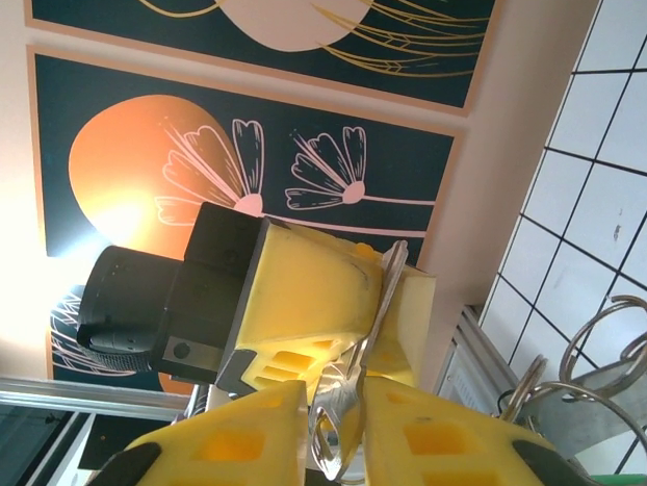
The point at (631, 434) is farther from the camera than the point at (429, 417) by 31 cm.
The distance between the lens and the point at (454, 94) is 61 cm.
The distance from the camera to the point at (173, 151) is 62 cm.
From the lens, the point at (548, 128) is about 60 cm away.
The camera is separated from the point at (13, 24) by 55 cm.
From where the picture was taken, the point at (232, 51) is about 57 cm away.
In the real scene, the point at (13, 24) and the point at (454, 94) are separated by 61 cm, point to point.
